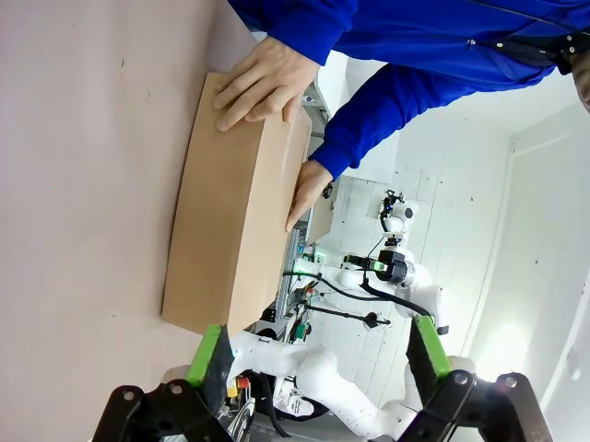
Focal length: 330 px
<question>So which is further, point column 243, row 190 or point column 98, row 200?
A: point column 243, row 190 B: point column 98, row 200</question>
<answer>A: point column 243, row 190</answer>
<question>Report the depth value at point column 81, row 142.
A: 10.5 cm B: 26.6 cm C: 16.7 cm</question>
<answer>B: 26.6 cm</answer>
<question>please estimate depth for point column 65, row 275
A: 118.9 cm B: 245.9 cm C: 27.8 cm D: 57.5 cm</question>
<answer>C: 27.8 cm</answer>
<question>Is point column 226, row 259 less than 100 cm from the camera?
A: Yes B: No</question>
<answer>A: Yes</answer>
